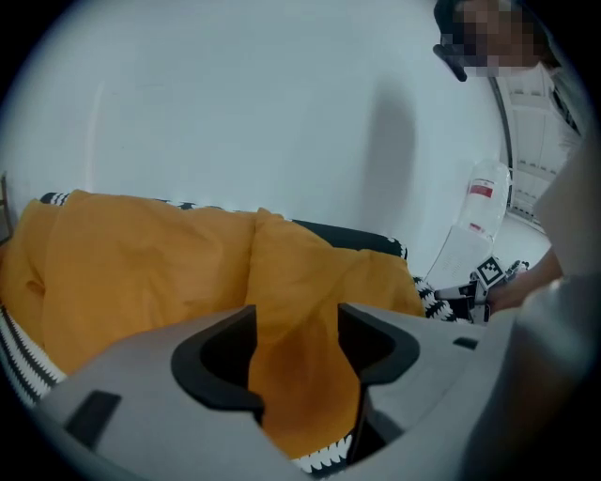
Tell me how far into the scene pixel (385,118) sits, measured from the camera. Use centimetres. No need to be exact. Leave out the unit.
32
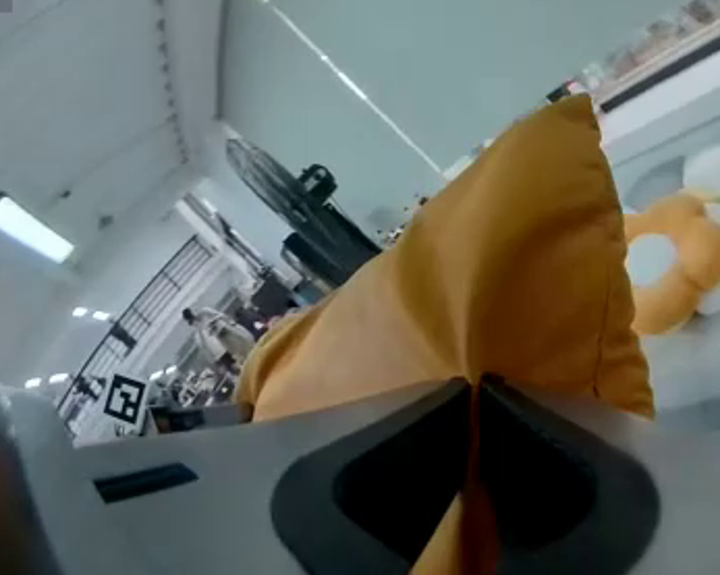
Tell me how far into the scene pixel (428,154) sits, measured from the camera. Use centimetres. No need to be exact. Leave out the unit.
168
